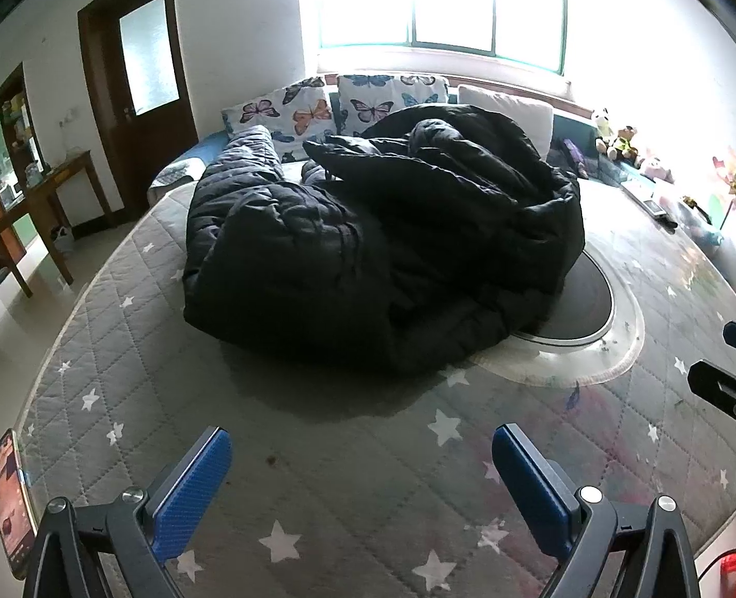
Which of the jacket at x=381, y=255 and the point at x=178, y=475 is the camera farther from?
jacket at x=381, y=255
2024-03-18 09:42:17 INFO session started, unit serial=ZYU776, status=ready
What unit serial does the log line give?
ZYU776
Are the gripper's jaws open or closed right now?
The gripper is open.
The point at x=130, y=360 or the point at x=367, y=336: which one is nearer the camera?
point at x=367, y=336
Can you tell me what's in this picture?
A black puffy jacket lies in a heap on a round-looking surface with a grey quilted, star-patterned cover, in front of a sofa with butterfly cushions beneath a bright window.
